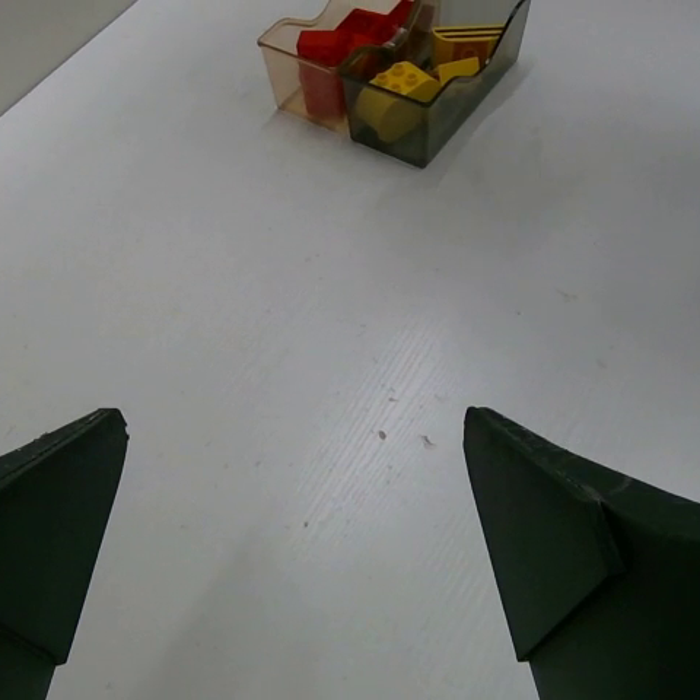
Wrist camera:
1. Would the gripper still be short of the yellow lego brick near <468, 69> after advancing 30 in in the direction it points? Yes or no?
no
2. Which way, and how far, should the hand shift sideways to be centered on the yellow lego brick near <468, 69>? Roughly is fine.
Roughly 13 cm to the right.
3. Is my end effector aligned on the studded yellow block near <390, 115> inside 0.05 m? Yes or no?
no
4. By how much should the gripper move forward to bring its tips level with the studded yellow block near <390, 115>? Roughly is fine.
About 32 cm.
